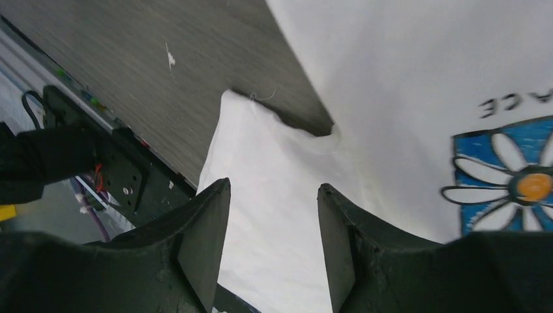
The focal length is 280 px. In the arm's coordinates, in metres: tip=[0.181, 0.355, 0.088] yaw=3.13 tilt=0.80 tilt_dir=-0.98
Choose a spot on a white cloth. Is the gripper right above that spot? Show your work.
White cloth: pixel (277, 162)
Where the gripper would land: (320, 161)
Gap right in the image ≈ -0.037 m
Gap up in the image ≈ -0.006 m
Image right, in the arm's axes = (cos(yaw), sin(yaw)) = (cos(3.13), sin(3.13)) = (-1.000, 0.012)
Image up, in the arm's axes = (-sin(yaw), cos(yaw)) = (-0.012, -1.000)
Move = gap right × image right + gap up × image up = -0.037 × (-1.000, 0.012) + (-0.006) × (-0.012, -1.000) = (0.037, 0.006) m
Goal = tip + move = (0.181, 0.355) + (0.037, 0.006) = (0.218, 0.361) m
Distance to move = √(0.037² + 0.006²) = 0.037 m
Lined up (within 0.02 m)? 0.037 ≥ 0.02, so no
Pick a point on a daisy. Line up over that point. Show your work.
Daisy: pixel (519, 192)
Where the gripper would land: (320, 161)
Gap right in the image ≈ 0.115 m
Gap up in the image ≈ -0.002 m
Image right, in the arm's axes = (cos(yaw), sin(yaw)) = (cos(3.13), sin(3.13)) = (-1.000, 0.012)
Image up, in the arm's axes = (-sin(yaw), cos(yaw)) = (-0.012, -1.000)
Move = gap right × image right + gap up × image up = 0.115 × (-1.000, 0.012) + (-0.002) × (-0.012, -1.000) = (-0.115, 0.003) m
Goal = tip + move = (0.181, 0.355) + (-0.115, 0.003) = (0.066, 0.358) m
Distance to move = √((-0.115)² + 0.003²) = 0.115 m
Lined up already (within 0.02 m)? 0.115 ≥ 0.02, so no
